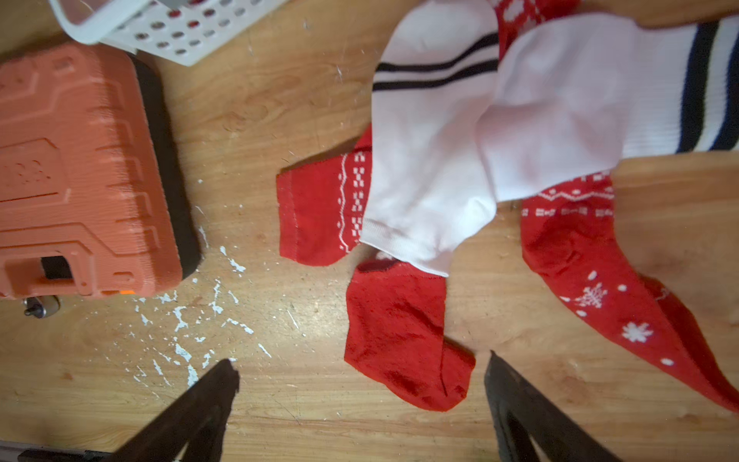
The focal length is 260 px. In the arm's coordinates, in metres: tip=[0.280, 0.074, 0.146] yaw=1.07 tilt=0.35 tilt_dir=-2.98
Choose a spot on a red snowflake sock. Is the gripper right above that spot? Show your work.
Red snowflake sock: pixel (398, 349)
Spot straight below the gripper: (395, 263)
Error right in the image: about 0.005 m
Error up in the image: about -0.074 m
Image right, in the arm's axes = (cos(yaw), sin(yaw)) = (cos(1.07), sin(1.07)) = (0.480, 0.877)
Image up, in the arm's axes = (-sin(yaw), cos(yaw)) = (-0.877, 0.480)
Move = error right * image right + error up * image up = 0.005 * (0.480, 0.877) + (-0.074) * (-0.877, 0.480) = (0.067, -0.031) m
Target = tip + move = (0.280, 0.074) + (0.067, -0.031) = (0.347, 0.043) m
Distance to move = sqrt(0.067^2 + (-0.031)^2) = 0.074 m
Lined up (within 0.02 m)? 0.074 >= 0.02, so no
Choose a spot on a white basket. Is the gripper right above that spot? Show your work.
White basket: pixel (183, 34)
Spot straight below the gripper: (395, 263)
Error right in the image: about -0.154 m
Error up in the image: about 0.159 m
Image right, in the arm's axes = (cos(yaw), sin(yaw)) = (cos(1.07), sin(1.07)) = (0.480, 0.877)
Image up, in the arm's axes = (-sin(yaw), cos(yaw)) = (-0.877, 0.480)
Move = error right * image right + error up * image up = -0.154 * (0.480, 0.877) + 0.159 * (-0.877, 0.480) = (-0.213, -0.059) m
Target = tip + move = (0.280, 0.074) + (-0.213, -0.059) = (0.067, 0.015) m
Distance to move = sqrt((-0.213)^2 + (-0.059)^2) = 0.221 m
Lined up (within 0.02 m)? 0.221 >= 0.02, so no
